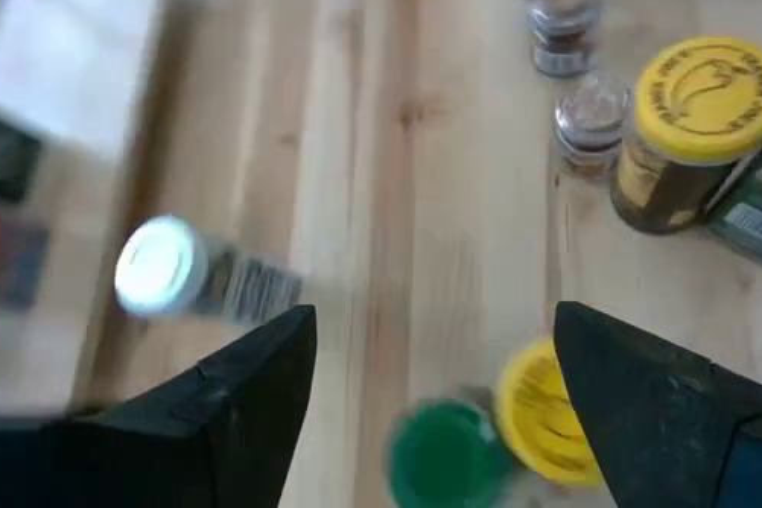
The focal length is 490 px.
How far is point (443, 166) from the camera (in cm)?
33.0
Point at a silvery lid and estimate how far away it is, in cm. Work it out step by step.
Position in the image: (592, 107)
Edges: (592, 73), (592, 149)
Apparent size = 149 - 73 = 76 px
Real size ≈ 4.1 cm
Distance = focal length × real size / apparent size = 490 × 4.1 / 76 = 26.4 cm
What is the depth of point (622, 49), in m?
0.314
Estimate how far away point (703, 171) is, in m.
0.192
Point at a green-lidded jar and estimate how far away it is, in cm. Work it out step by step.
Position in the image: (449, 460)
Edges: (388, 453), (510, 453)
Apparent size = 510 - 388 = 122 px
Real size ≈ 4.4 cm
Distance = focal length × real size / apparent size = 490 × 4.4 / 122 = 17.7 cm
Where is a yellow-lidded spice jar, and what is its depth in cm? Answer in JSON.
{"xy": [711, 92], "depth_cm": 18.2}
